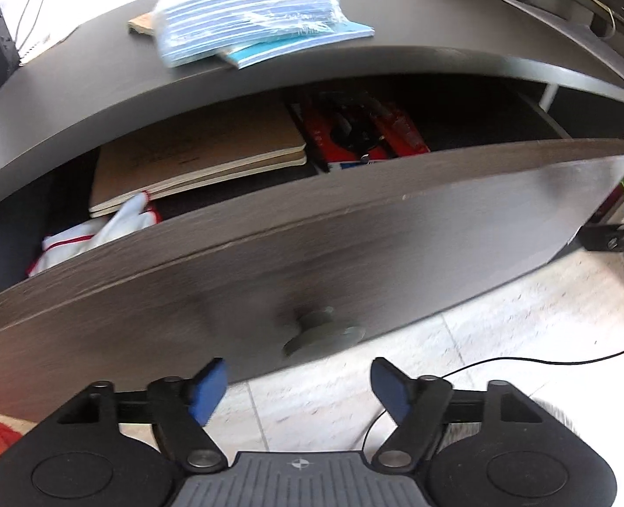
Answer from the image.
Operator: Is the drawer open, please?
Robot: Yes, it is open.
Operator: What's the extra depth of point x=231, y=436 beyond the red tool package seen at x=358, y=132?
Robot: 9.6 inches
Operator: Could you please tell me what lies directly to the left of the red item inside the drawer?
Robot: Brown-covered notebooks lie to the left of the red item in the drawer.
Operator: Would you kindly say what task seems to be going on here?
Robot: The gripper seems to be opening or closing a drawer, or reaching for something around it.
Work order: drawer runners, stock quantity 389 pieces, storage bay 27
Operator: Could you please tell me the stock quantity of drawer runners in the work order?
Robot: The stock quantity of drawer runners is 389 pieces.
